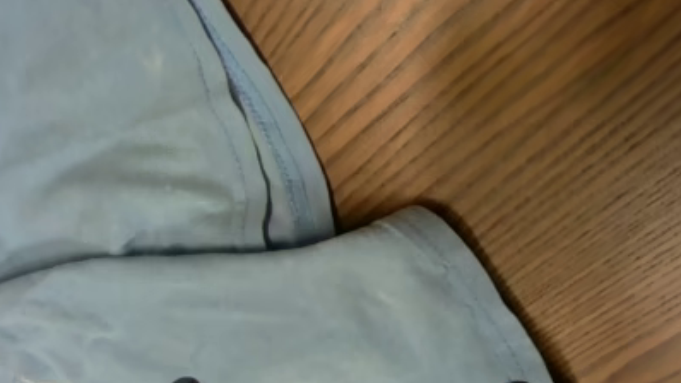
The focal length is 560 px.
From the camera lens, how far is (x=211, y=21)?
0.655 feet

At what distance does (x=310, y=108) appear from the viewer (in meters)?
0.203

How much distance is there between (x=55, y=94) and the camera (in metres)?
0.231

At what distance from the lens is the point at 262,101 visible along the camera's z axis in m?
0.207

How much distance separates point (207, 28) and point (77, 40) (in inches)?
2.23

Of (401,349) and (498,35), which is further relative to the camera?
(401,349)

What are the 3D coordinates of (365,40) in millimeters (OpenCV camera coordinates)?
(8, -51, 188)

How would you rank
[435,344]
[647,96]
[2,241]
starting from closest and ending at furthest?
[647,96] < [435,344] < [2,241]

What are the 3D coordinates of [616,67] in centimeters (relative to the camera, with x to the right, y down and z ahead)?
(8.5, -3.8, 17.0)

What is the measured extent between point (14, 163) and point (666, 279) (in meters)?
0.274

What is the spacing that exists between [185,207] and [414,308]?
10.6cm

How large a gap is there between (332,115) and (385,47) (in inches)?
1.24

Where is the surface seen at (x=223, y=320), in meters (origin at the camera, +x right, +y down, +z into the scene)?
(-0.055, 0.061, 0.259)

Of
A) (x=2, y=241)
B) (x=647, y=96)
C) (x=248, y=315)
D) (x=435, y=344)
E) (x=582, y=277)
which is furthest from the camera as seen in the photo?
(x=2, y=241)

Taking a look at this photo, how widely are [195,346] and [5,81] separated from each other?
0.146 metres

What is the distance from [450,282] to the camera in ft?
0.711

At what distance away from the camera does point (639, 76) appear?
169mm

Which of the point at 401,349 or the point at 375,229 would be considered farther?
the point at 401,349

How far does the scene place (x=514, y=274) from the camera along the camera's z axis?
20.8cm

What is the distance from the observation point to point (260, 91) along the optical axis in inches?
8.11

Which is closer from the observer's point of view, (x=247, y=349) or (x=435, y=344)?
(x=435, y=344)

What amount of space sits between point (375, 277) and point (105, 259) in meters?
0.132

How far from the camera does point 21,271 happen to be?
0.283 meters
